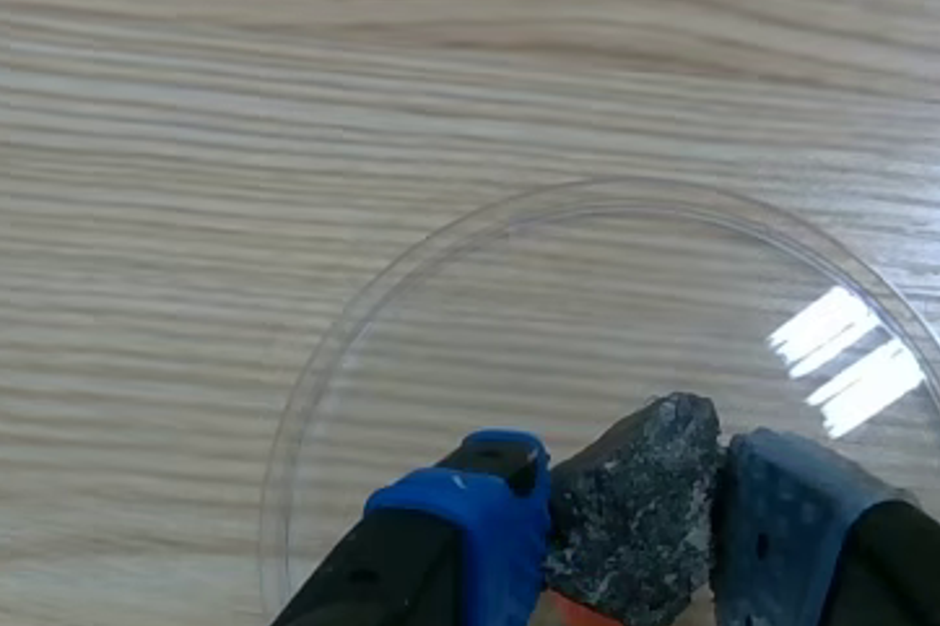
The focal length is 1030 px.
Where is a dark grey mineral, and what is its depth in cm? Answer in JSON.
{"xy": [632, 497], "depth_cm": 13.8}
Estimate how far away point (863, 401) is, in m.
0.139
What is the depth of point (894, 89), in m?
0.142
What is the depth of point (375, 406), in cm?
14.5
